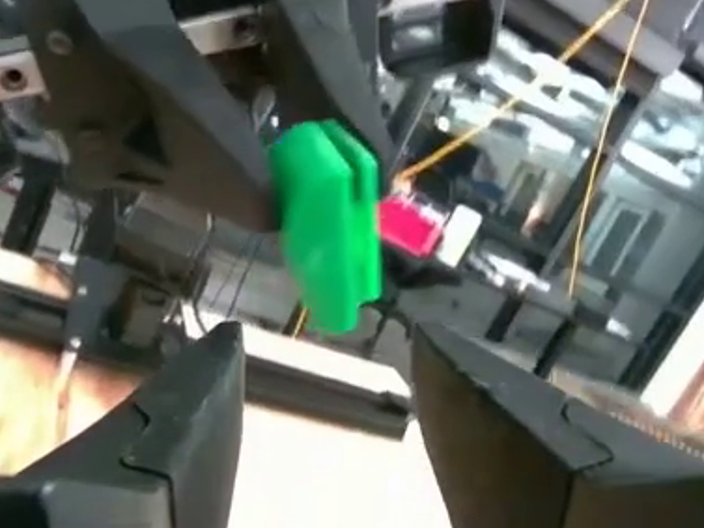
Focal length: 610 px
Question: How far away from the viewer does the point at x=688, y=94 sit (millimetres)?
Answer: 3980 mm

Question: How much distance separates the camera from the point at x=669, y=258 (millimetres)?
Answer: 4413 mm

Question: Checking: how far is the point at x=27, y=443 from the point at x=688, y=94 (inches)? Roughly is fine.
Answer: 174 in

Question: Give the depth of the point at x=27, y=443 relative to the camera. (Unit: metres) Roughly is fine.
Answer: 0.41 m

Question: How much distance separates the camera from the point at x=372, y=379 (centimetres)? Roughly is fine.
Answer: 81 cm

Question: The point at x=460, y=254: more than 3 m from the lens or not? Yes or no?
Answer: no

